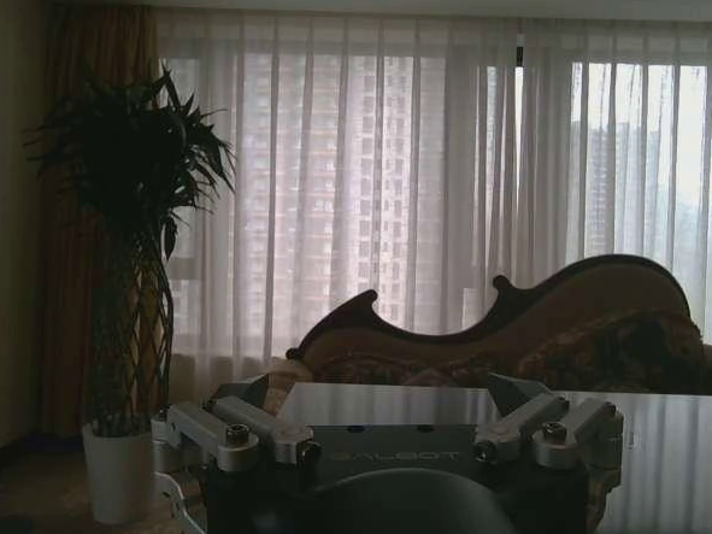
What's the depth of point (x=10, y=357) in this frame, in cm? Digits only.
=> 223.7
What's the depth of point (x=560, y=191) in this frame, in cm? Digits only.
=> 258.9
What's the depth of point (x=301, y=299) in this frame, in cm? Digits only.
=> 255.7
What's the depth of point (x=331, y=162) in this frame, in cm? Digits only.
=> 256.2
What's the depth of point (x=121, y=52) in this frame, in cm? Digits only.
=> 241.2
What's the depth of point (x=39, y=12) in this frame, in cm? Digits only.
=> 233.8
